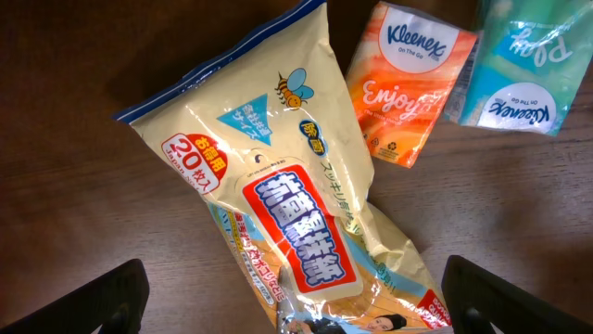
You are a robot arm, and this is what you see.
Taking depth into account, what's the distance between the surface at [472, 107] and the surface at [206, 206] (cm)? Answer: 18.1
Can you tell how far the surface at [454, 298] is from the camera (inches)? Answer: 3.5
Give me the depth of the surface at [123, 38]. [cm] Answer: 18.3
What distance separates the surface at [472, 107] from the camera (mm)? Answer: 158
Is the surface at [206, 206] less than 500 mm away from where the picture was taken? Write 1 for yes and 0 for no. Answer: 1
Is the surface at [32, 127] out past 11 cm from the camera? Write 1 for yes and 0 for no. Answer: 1
